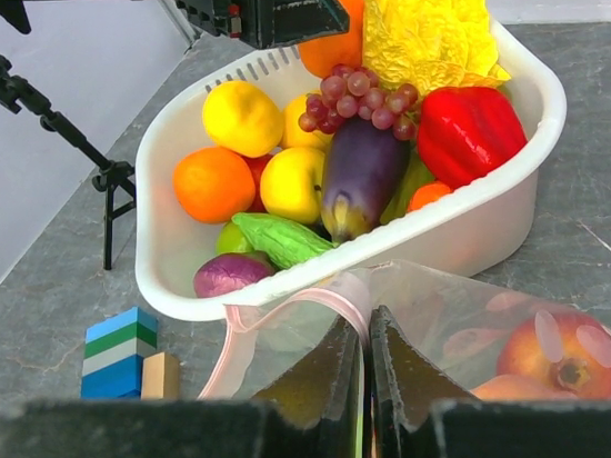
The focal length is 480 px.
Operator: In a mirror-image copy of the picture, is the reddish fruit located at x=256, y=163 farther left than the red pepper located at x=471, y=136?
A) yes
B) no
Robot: B
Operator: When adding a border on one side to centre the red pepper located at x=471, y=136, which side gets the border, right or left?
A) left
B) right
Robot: B
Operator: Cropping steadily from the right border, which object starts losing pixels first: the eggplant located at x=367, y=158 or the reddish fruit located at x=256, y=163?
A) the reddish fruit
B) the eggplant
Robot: B
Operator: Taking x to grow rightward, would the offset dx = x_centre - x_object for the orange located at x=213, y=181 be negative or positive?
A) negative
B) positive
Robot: B
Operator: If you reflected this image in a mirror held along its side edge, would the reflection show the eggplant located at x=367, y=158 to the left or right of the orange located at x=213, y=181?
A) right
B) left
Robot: B
